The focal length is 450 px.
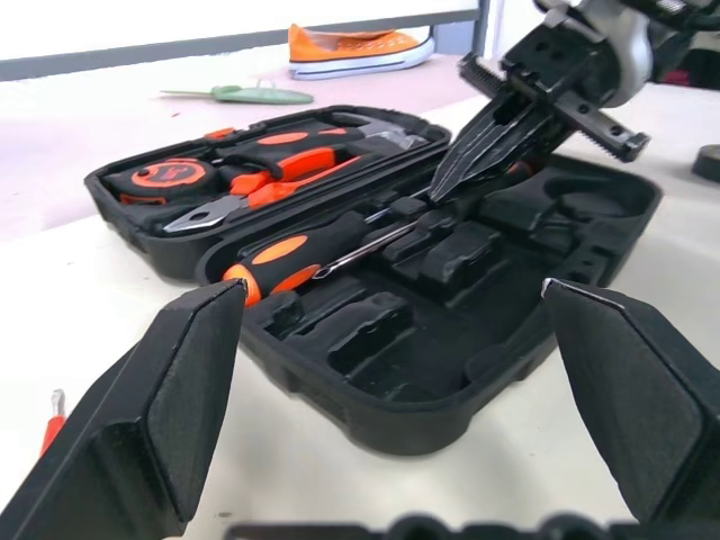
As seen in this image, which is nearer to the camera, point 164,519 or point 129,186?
point 164,519

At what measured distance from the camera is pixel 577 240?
0.22 meters

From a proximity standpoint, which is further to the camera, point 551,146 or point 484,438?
point 551,146

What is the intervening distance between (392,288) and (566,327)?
0.373 feet

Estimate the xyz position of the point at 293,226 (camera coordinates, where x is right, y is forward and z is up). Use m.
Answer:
(-0.035, 0.232, 0.023)

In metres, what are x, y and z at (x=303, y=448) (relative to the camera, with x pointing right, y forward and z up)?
(-0.018, 0.141, -0.056)

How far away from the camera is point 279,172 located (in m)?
0.27

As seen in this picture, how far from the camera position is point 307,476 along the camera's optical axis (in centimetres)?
13.2

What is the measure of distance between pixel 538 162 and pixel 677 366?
0.25 m

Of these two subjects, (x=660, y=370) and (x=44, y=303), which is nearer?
(x=660, y=370)

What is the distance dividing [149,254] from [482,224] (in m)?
0.17

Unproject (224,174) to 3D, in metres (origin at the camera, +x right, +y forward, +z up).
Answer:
(-0.087, 0.286, 0.062)

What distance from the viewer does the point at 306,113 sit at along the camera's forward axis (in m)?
0.37

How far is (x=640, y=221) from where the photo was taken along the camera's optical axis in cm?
21.7

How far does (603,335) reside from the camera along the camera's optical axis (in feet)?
0.27

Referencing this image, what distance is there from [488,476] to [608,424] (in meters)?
0.07

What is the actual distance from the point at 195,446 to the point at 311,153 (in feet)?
0.81

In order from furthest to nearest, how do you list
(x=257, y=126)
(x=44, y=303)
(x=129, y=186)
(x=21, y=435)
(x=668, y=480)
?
1. (x=257, y=126)
2. (x=129, y=186)
3. (x=44, y=303)
4. (x=21, y=435)
5. (x=668, y=480)

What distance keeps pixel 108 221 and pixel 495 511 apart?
242 millimetres

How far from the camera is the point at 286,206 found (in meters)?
0.24

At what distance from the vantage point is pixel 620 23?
197 mm

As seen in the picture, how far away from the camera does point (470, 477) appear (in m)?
0.13

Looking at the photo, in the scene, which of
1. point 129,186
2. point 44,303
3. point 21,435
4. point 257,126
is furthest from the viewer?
point 257,126
